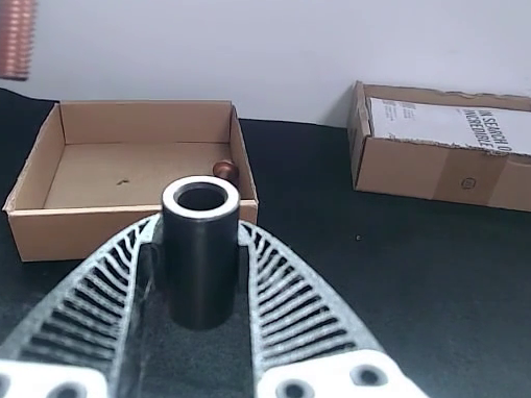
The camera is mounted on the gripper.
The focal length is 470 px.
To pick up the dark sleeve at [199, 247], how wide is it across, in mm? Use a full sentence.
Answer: The estimated width of the dark sleeve at [199, 247] is 21 millimetres.
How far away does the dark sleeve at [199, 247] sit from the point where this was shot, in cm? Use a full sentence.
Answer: The z-distance from the camera to the dark sleeve at [199, 247] is 12 centimetres.
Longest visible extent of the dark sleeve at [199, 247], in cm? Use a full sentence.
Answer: Measured end to end, the dark sleeve at [199, 247] is approximately 4 centimetres.
